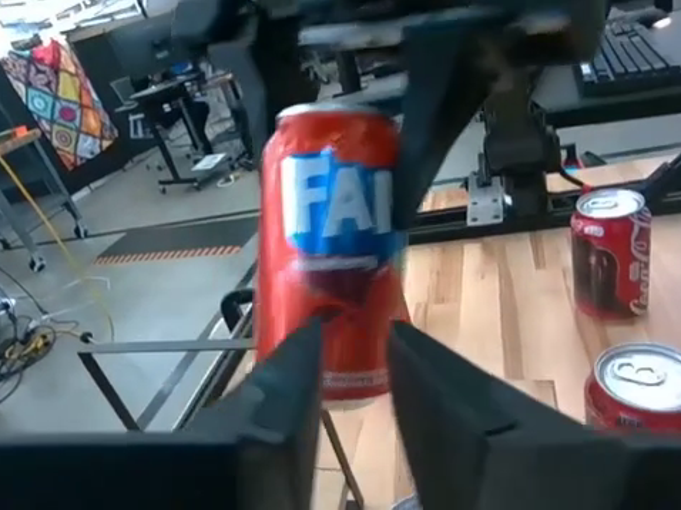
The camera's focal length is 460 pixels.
With respect to the red cola can at pixel <329, 240>, where is the red Coke can at pixel <648, 391> in depth from the camera: farther or closer?
1. farther 2. closer
1
Should the gripper translate right or left in the image frame to increase separation from the red Coke can at pixel <648, 391>?
1. right 2. left
2
To get the red cola can at pixel <329, 240> onto the red Coke can at pixel <648, 391>, is the required image direction down or up?
1. up 2. down
2
If the robot picked up the red Coke can at pixel <648, 391>, would it need to carry it left or right to reach the red cola can at pixel <329, 240>?
1. right 2. left
2
